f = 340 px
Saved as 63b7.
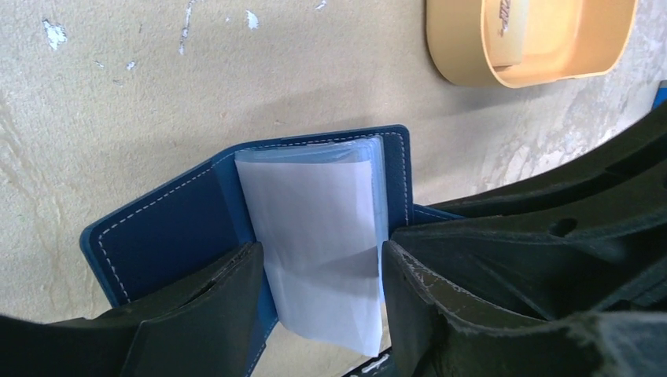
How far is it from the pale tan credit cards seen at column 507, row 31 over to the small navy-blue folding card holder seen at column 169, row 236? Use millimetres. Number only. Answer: 235
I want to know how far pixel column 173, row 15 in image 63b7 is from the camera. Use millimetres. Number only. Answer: 131
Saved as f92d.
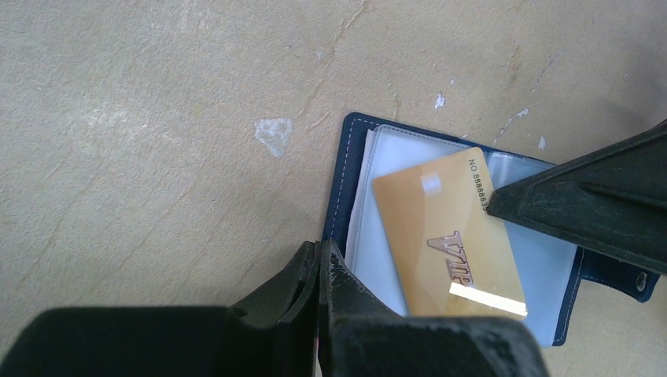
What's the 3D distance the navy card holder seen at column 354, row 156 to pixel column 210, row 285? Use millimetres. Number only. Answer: 84
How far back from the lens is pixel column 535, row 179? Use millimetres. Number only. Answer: 146
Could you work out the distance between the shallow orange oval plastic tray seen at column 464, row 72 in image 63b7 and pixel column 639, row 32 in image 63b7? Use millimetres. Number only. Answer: 334
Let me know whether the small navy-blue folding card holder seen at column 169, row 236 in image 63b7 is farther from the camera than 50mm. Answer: Yes.
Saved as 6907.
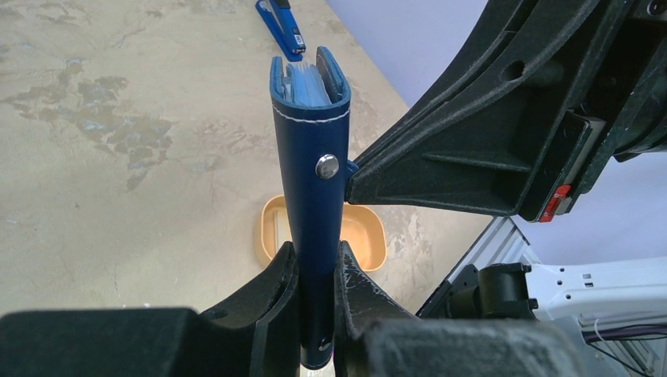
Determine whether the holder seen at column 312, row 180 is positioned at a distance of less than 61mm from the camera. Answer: No.
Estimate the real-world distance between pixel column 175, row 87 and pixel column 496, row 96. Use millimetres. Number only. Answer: 492
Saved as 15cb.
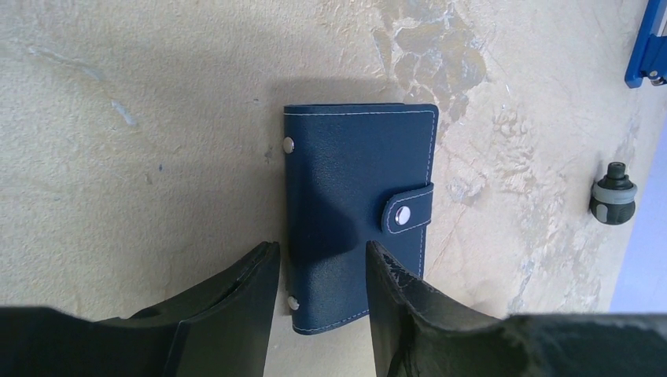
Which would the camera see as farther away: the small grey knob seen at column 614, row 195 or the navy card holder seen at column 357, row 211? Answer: small grey knob
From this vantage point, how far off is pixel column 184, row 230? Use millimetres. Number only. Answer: 129
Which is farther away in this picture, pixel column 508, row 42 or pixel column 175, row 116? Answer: pixel column 508, row 42
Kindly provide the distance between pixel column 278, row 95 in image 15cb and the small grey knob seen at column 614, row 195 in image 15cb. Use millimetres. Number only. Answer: 390
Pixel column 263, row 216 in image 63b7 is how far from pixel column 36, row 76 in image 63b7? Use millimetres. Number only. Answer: 93
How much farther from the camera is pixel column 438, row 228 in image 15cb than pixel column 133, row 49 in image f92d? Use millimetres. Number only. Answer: 96
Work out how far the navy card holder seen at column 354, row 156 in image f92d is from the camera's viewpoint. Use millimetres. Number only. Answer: 157
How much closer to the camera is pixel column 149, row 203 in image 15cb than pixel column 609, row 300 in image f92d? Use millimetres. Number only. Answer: 94
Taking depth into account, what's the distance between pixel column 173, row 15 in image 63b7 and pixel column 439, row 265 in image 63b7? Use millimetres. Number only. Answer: 159
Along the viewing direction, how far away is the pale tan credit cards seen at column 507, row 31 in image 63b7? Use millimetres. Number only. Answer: 222
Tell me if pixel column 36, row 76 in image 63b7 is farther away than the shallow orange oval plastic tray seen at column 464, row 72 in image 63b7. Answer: No.
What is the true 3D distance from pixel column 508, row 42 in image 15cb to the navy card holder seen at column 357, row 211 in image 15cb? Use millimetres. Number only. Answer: 171
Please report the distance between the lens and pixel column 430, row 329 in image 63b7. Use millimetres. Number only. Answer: 72
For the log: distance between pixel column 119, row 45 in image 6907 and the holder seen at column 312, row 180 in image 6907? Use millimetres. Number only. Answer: 547
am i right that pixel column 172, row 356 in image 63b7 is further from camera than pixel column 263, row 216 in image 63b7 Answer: No.
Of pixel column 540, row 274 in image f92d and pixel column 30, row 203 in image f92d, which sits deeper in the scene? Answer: pixel column 540, row 274 in image f92d
